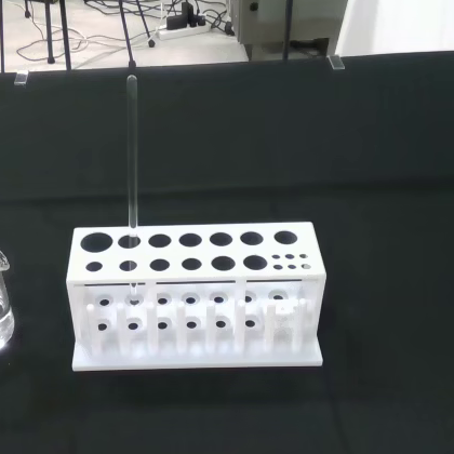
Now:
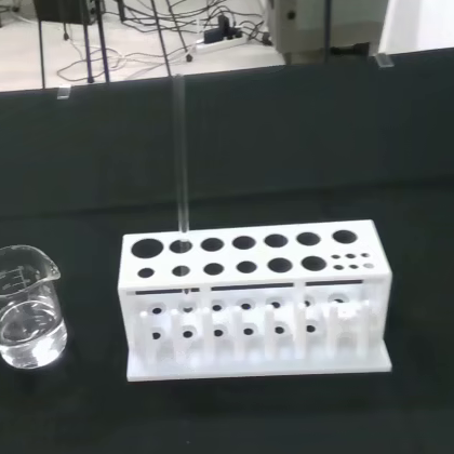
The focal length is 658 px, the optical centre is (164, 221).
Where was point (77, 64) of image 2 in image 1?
[37, 43]
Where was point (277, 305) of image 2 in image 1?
[220, 300]
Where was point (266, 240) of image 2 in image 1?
[211, 238]
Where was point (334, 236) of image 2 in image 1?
[276, 236]
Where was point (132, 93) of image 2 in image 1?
[90, 83]
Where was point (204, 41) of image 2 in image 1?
[167, 27]
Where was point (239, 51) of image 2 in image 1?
[202, 39]
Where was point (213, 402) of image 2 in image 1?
[154, 392]
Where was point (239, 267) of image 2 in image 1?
[184, 264]
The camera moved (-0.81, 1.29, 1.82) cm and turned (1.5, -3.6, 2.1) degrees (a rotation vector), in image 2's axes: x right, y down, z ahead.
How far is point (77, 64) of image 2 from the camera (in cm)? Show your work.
In image 1: (37, 43)
Lens distortion: small
Without the rotation = (37, 43) rotated by (-1.5, 3.6, -2.1) degrees = (74, 67)
Shift in x = 74 − 77 = -3 px, too small to triangulate
Depth ≈ 286.8 cm
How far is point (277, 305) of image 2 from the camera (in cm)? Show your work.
In image 1: (220, 300)
Lens distortion: small
Without the rotation = (220, 300) rotated by (-1.5, 3.6, -2.1) degrees = (265, 315)
Shift in x = 265 − 277 = -12 px
Pixels from centre = 265 − 164 = 101 px
Depth = (focal length × move right − pixels from centre × move ahead) ÷ shift = (658 × (-0.81) − 101 × 1.82) ÷ (-12) = (-532.98 − 183.82) ÷ (-12) = -716.8 ÷ (-12) = 59.7 cm
